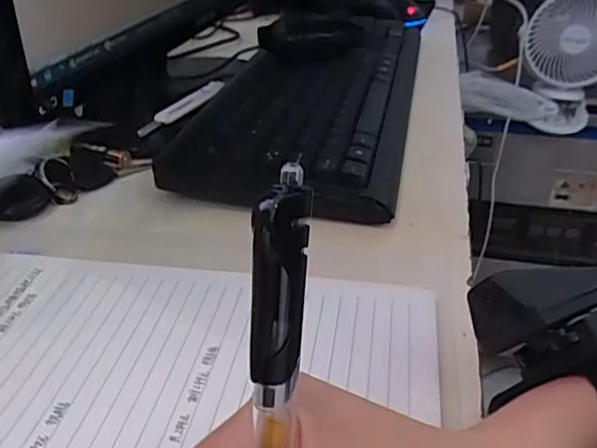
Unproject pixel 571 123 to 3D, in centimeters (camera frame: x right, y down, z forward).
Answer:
(43.9, -16.2, 91.8)

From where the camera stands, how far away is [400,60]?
58.4 centimetres

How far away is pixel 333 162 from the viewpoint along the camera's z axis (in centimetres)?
38.9

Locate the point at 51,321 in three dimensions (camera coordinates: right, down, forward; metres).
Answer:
(-0.124, 0.049, 0.291)

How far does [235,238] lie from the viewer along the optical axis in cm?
35.4

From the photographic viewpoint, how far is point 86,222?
1.242 ft

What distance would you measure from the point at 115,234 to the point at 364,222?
16.0cm

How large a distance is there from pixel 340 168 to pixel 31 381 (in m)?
0.220

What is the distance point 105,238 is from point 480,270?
2.963 feet

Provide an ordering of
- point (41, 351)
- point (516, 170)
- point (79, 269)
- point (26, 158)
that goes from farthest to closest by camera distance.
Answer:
point (516, 170) → point (26, 158) → point (79, 269) → point (41, 351)

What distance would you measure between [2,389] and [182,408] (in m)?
0.082

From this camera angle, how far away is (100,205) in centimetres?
39.2

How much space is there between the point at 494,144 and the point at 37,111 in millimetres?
845

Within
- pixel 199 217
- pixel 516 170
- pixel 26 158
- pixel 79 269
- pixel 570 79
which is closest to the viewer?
pixel 79 269

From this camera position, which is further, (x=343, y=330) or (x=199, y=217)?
(x=199, y=217)

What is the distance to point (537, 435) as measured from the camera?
0.193 meters

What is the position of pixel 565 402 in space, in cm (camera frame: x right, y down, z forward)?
(9.9, 6.6, 21.2)

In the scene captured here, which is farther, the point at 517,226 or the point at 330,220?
the point at 517,226

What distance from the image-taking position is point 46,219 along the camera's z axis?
0.379 metres

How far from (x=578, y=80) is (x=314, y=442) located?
0.865 metres

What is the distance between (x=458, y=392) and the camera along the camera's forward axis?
26.1 cm

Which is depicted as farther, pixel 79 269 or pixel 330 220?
pixel 330 220

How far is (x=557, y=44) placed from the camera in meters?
0.824
